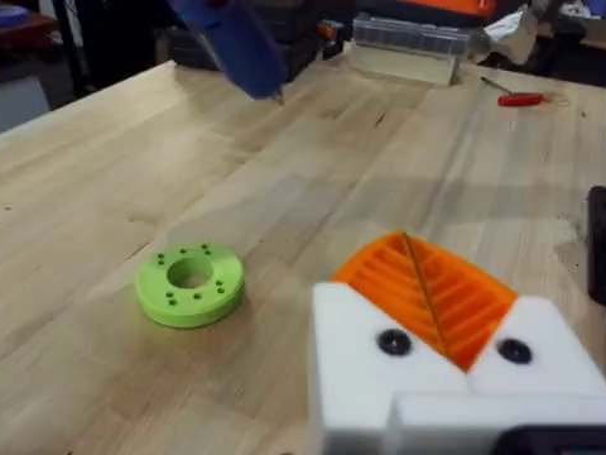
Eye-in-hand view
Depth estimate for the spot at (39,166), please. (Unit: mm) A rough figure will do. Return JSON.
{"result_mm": 537}
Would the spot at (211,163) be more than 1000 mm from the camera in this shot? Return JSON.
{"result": false}
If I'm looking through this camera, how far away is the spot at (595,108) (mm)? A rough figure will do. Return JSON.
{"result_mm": 756}
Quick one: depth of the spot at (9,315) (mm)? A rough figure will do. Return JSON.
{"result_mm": 358}
